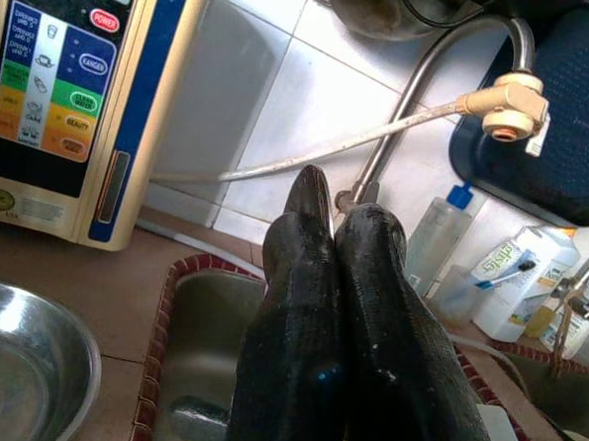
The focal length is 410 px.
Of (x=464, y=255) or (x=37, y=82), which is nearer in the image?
(x=37, y=82)

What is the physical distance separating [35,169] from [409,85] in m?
0.41

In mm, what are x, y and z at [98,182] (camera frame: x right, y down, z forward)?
(-163, -32, 334)

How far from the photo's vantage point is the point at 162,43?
12.00 inches

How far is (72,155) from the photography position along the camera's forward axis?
318 millimetres

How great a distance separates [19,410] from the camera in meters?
0.23

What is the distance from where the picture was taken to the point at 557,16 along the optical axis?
44.6 centimetres

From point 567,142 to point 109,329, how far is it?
552 millimetres

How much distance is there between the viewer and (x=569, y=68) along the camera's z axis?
461 mm

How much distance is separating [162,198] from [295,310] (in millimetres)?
490

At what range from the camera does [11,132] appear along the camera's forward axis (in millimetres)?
300

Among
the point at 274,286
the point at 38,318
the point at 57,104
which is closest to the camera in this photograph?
the point at 274,286

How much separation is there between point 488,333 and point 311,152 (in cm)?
41.1

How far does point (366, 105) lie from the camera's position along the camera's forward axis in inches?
20.70

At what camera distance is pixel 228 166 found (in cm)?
52.1

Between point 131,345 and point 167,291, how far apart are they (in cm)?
8.3

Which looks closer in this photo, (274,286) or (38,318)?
(274,286)

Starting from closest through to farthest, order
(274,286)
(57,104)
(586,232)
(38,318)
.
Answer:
(274,286) → (38,318) → (57,104) → (586,232)

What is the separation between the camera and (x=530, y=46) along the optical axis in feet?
1.15

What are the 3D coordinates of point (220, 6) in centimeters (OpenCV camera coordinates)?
(-8.4, -24.2, 44.7)

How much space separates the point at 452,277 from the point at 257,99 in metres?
0.39

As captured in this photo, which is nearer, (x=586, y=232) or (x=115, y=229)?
(x=115, y=229)

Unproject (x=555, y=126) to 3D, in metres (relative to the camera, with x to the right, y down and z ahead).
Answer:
(0.326, -0.118, 0.482)
